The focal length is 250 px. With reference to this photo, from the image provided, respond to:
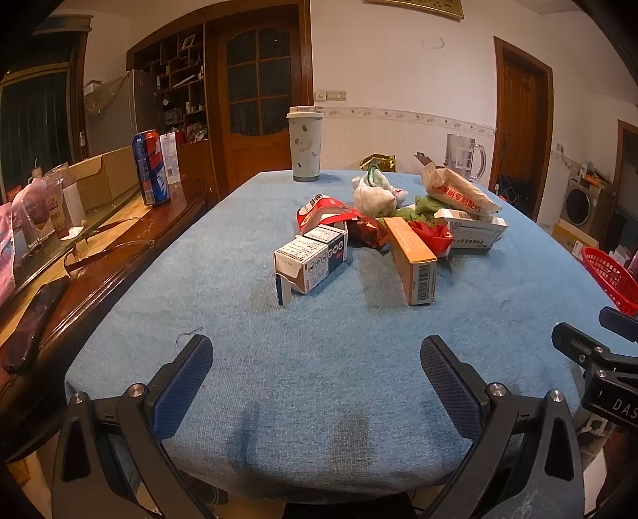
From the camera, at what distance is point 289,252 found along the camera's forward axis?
0.220m

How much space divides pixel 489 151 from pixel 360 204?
2.581 m

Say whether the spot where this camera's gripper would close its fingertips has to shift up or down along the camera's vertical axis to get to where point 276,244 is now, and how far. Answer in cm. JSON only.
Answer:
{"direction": "up", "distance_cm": 6.1}

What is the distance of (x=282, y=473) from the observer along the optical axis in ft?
0.306

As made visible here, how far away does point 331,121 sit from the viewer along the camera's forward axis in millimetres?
1904

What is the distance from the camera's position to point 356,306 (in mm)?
210

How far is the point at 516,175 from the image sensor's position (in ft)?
6.920

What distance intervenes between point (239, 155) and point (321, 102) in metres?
1.057

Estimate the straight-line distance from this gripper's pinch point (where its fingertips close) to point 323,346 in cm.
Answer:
4.9

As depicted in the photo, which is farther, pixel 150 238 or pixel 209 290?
pixel 150 238

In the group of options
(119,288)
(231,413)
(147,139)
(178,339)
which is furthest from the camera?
(147,139)

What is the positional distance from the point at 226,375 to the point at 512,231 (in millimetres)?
492

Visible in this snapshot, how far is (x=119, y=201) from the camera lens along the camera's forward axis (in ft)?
1.455

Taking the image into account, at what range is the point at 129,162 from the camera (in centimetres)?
54.6

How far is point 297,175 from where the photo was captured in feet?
1.892

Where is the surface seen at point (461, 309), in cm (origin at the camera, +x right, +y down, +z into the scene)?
(13.3, 4.1, 19.7)

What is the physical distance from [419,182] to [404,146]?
173.5 cm

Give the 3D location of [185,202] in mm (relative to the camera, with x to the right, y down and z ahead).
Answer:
(-270, -128, 437)

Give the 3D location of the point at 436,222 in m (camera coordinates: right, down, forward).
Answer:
(0.142, -0.051, 0.265)

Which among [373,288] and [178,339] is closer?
[178,339]

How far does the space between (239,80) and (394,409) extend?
110.19 inches

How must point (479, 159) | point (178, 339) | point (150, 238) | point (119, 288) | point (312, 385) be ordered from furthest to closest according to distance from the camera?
point (479, 159), point (150, 238), point (119, 288), point (178, 339), point (312, 385)

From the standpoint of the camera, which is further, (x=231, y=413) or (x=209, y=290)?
(x=209, y=290)

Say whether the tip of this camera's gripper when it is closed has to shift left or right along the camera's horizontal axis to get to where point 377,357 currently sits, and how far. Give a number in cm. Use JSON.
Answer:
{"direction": "right", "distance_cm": 4.3}

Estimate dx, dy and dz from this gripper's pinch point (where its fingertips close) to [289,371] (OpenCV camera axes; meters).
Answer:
(-0.019, 0.036, 0.024)

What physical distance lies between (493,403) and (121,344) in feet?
0.843

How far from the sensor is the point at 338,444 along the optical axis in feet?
0.356
